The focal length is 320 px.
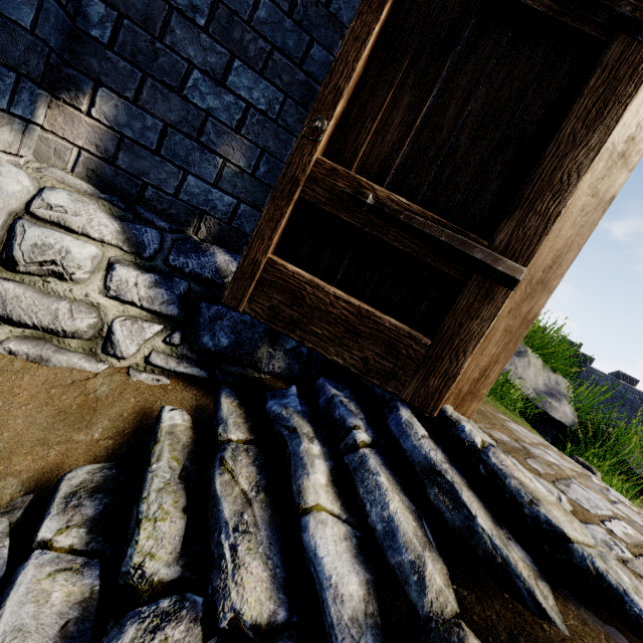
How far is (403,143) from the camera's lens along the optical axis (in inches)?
65.5

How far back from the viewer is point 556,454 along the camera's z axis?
2.77 m

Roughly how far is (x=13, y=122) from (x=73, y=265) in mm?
728

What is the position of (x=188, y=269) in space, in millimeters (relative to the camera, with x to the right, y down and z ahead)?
(-842, -327, 2033)

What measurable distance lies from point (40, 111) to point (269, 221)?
4.52 feet

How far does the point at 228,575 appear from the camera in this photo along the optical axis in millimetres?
1110

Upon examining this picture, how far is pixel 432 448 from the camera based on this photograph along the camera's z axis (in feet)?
5.72

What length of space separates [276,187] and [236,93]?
885 millimetres

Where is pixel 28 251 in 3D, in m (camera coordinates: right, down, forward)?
(-1.42, -0.34, 1.56)

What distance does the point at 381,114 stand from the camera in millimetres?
1663

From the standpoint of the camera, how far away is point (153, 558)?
1.14 metres

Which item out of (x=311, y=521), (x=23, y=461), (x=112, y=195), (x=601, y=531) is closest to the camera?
(x=311, y=521)

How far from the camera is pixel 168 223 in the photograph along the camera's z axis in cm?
214

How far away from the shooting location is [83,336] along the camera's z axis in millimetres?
1711

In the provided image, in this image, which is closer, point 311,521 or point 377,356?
point 311,521

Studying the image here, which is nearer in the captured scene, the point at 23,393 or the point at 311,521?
the point at 311,521

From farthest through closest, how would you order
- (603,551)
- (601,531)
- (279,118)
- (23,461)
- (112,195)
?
(279,118), (112,195), (601,531), (603,551), (23,461)

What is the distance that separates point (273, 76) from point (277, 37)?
0.21 metres

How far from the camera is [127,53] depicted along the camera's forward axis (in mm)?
1813

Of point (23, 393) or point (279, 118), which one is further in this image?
point (279, 118)

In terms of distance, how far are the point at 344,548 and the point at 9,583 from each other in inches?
43.7

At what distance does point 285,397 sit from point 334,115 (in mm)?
1606

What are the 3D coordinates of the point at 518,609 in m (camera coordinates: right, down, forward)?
(0.68, 0.99, 1.11)
